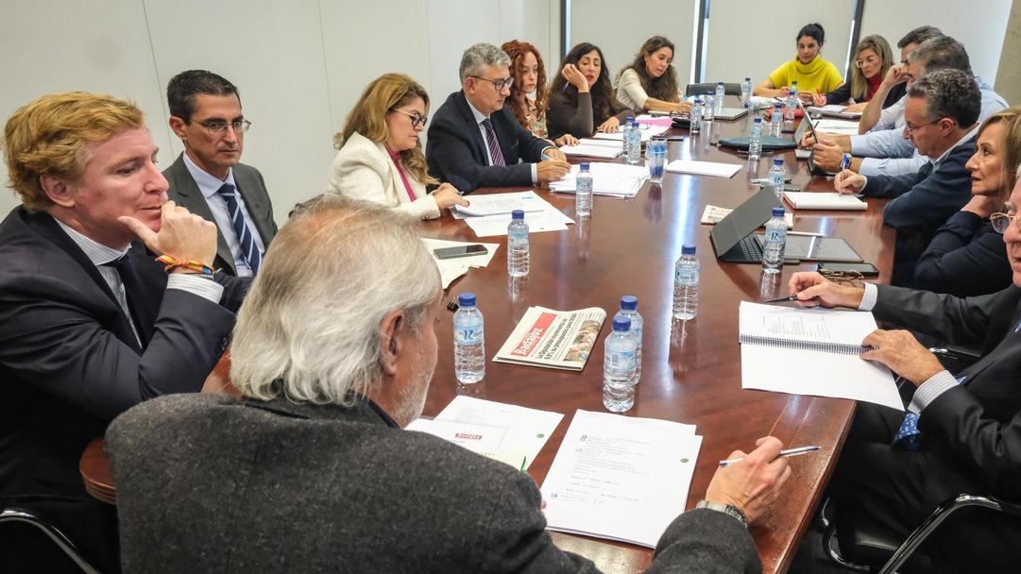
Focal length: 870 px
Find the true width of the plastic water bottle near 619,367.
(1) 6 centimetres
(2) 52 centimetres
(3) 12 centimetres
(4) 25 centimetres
1
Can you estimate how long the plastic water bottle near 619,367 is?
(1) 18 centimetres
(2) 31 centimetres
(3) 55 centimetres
1
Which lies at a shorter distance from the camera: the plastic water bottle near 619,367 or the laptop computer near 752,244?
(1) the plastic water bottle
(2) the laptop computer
1
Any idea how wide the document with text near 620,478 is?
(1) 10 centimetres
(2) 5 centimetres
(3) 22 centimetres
3
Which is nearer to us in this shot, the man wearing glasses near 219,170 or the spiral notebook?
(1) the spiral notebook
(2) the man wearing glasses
1
